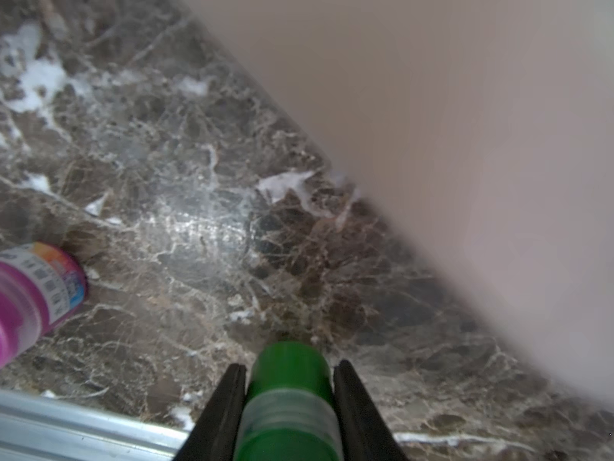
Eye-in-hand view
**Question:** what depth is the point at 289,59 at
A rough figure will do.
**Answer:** 8 cm

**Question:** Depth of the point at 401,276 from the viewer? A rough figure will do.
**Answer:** 10 cm

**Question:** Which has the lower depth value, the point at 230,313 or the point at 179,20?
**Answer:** the point at 179,20

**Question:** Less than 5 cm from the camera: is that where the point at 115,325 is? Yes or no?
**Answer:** no

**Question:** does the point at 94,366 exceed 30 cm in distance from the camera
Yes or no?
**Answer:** no

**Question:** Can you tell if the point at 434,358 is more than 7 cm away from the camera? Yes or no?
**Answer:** yes

